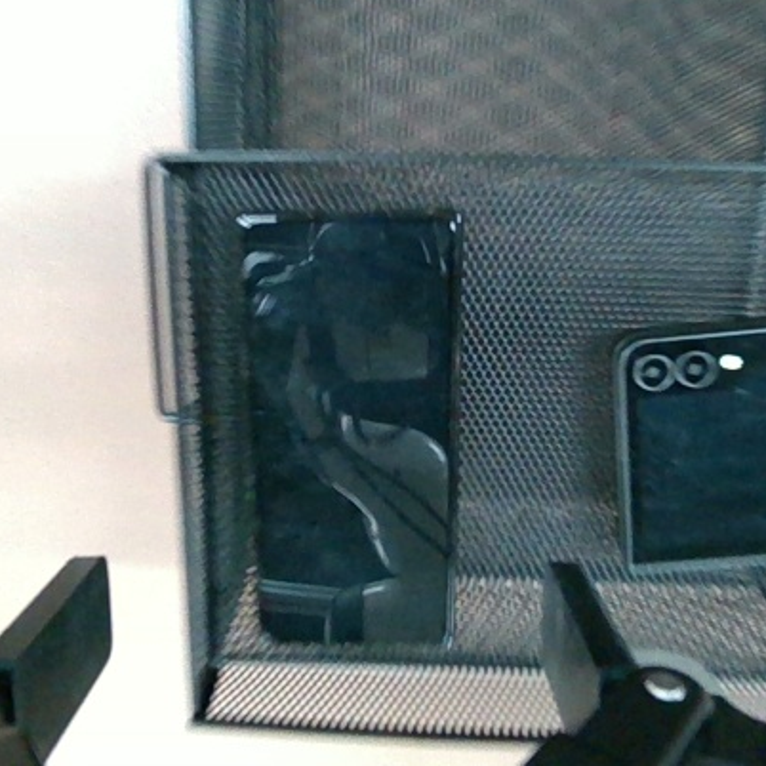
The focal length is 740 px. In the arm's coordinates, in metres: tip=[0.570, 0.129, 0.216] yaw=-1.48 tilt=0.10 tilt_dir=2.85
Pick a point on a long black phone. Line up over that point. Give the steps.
Long black phone: at (353, 425)
Where the gripper would land: (356, 437)
Error right in the picture ≈ -0.001 m
Error up in the picture ≈ 0.004 m
Picture right, in the arm's axes = (cos(yaw), sin(yaw)) = (cos(-1.48), sin(-1.48)) = (0.091, -0.996)
Picture up, in the arm's axes = (-sin(yaw), cos(yaw)) = (0.996, 0.091)
Move = error right · picture right + error up · picture up = -0.001 · (0.091, -0.996) + 0.004 · (0.996, 0.091) = (0.004, 0.001) m
Goal = tip + move = (0.570, 0.129) + (0.004, 0.001) = (0.574, 0.130) m
Length of the move = √(0.004² + 0.001²) = 0.004 m
Lined up already (within 0.02 m)? 0.004 < 0.02, so yes
